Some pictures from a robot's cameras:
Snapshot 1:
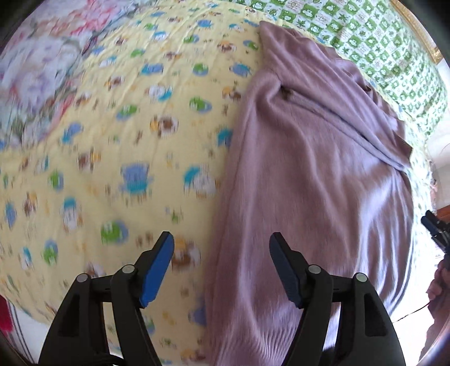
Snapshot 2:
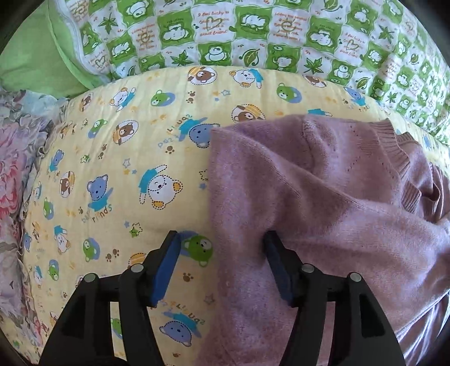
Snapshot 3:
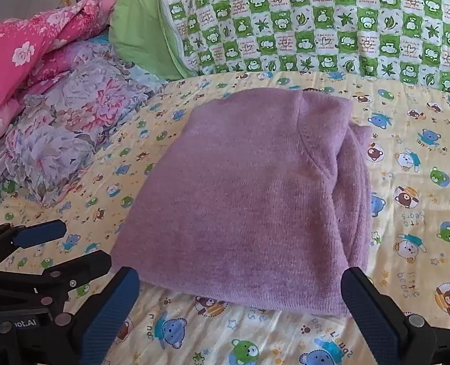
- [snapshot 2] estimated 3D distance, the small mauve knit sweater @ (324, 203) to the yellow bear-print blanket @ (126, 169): 0.157 meters
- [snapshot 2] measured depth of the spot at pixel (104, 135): 0.150 meters
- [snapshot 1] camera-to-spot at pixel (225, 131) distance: 0.187 meters
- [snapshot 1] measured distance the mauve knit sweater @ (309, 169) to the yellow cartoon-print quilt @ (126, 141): 0.199 meters
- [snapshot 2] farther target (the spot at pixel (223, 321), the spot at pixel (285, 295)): The spot at pixel (223, 321)
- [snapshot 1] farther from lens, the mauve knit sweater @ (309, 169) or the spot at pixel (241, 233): The mauve knit sweater @ (309, 169)
